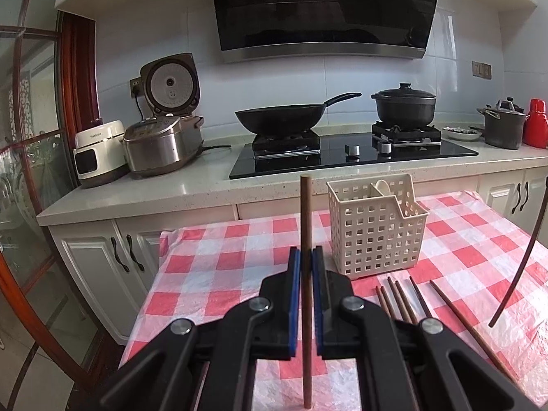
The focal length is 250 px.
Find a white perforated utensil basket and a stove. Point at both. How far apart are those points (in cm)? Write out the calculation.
White perforated utensil basket: at (377, 233), depth ≈ 36.5 cm
Stove: at (271, 157), depth ≈ 78.1 cm
Difference across the image ≈ 27.3 cm
Depth difference = 78.1 - 36.5 = 41.6 cm
Distance = √(difference across the image² + depth difference²) = √(27.3² + 41.6²) = 49.8 cm
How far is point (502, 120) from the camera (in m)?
0.766
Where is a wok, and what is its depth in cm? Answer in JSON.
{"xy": [276, 121], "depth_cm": 74.7}
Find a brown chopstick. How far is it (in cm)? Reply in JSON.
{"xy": [489, 351], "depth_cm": 21.5}
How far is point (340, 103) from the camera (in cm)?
112.5
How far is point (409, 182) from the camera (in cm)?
41.6
